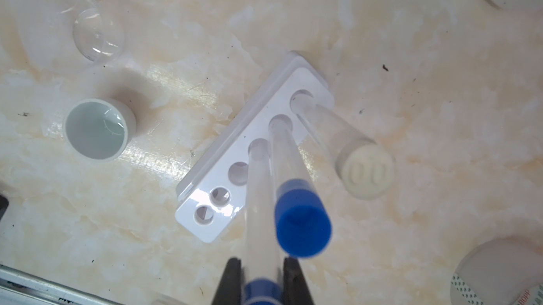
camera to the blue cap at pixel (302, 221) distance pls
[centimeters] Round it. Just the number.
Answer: 7
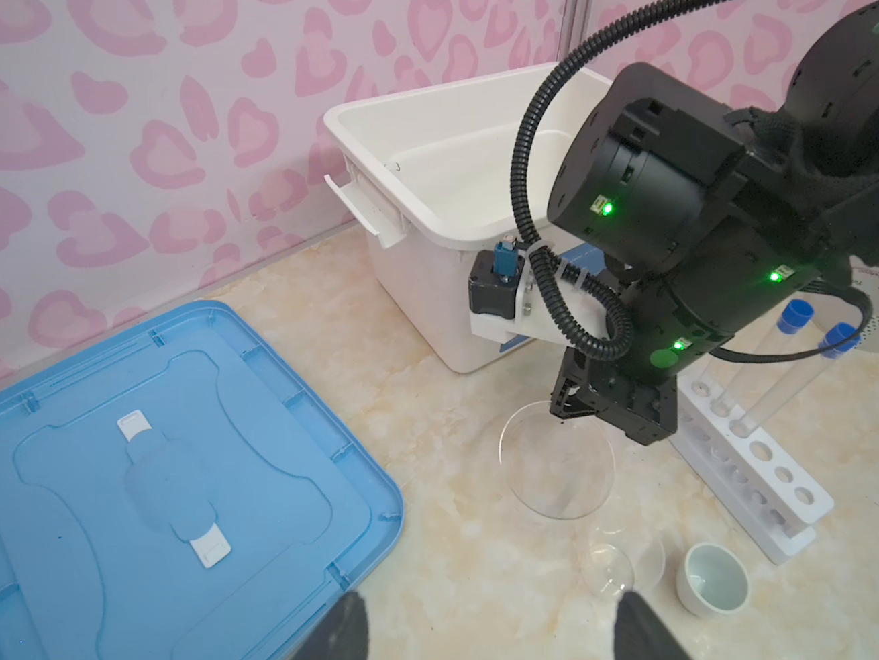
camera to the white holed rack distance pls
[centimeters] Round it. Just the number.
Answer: 34
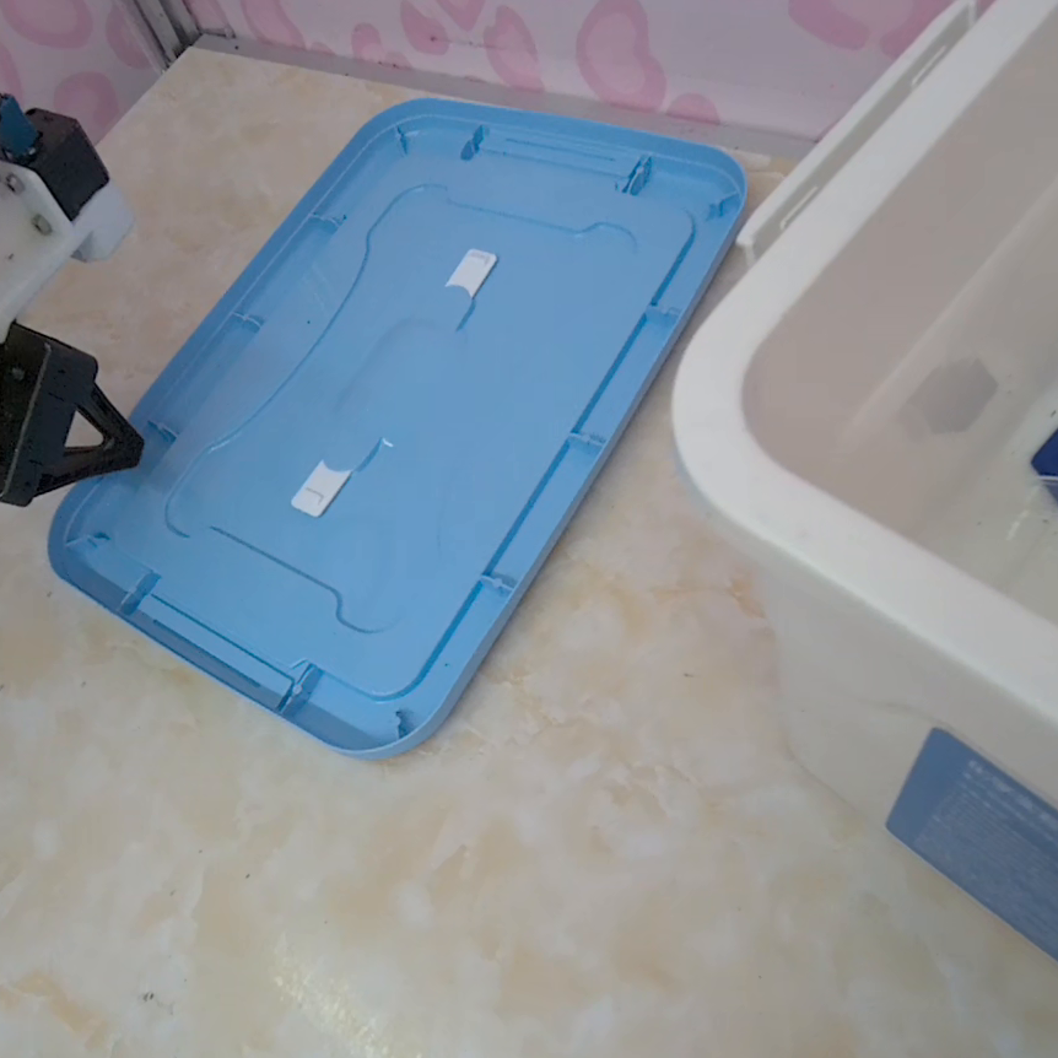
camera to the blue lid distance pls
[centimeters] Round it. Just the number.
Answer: 41
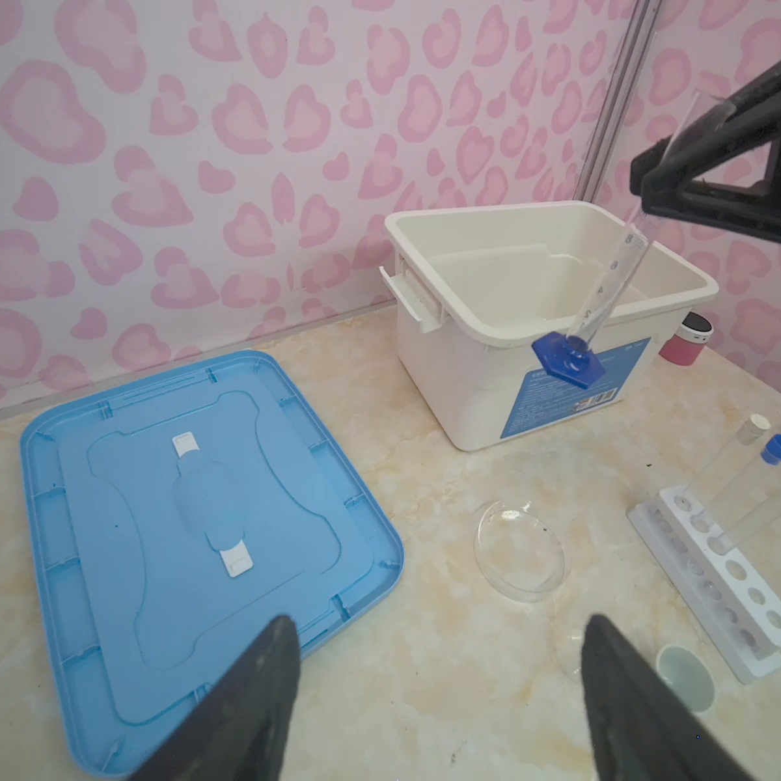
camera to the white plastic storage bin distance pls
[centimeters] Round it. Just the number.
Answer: 60
